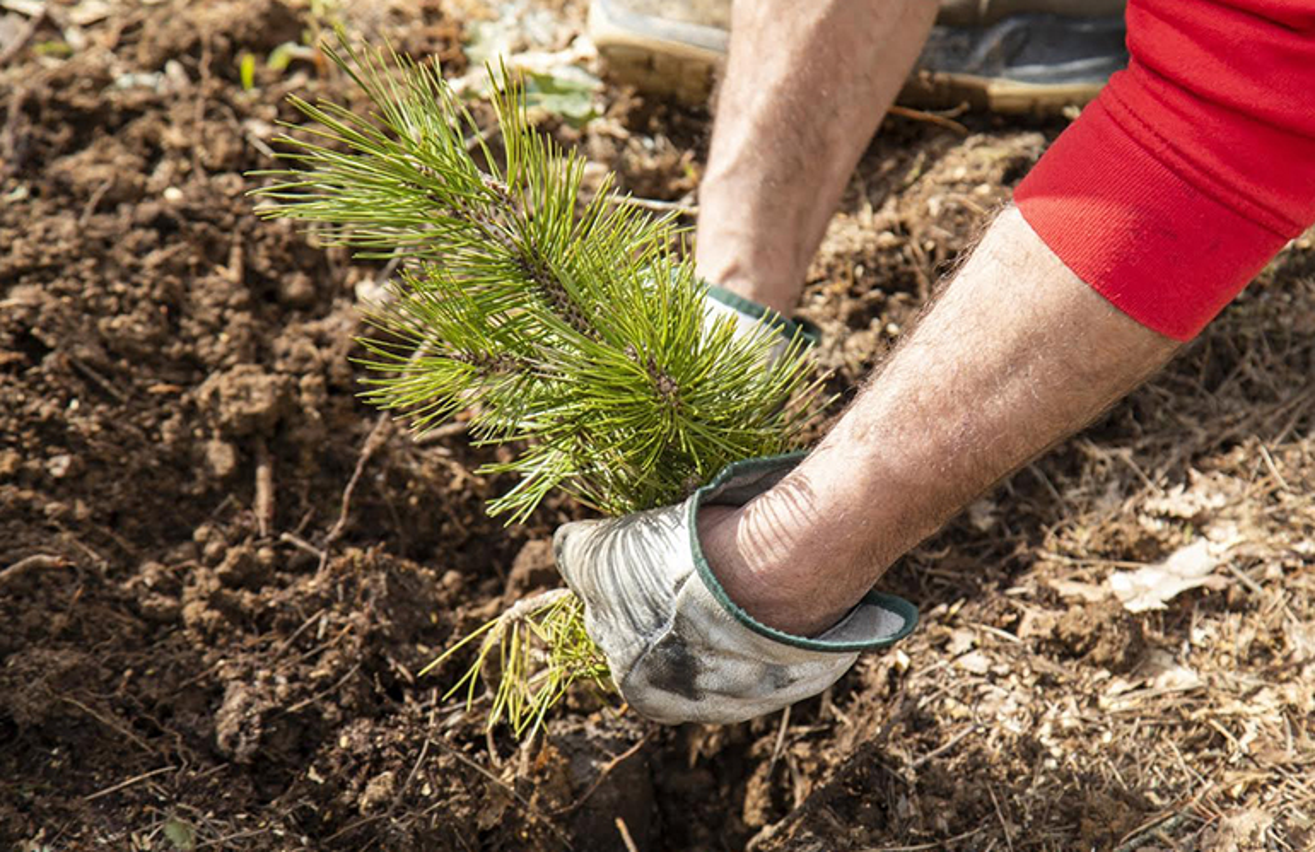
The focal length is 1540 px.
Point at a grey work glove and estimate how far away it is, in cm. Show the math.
Position in the image: (697, 615)
Endpoints: (554, 550), (844, 670)
Size in pixels = √((844 - 554)² + (670 - 550)²) = 314 px
Actual size ≈ 15.0 cm
Depth = focal length × actual size / size in pixels = 1540 × 15.0 / 314 = 73.6 cm
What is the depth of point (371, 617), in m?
0.893
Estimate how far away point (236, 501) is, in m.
0.940
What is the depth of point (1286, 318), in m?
1.001
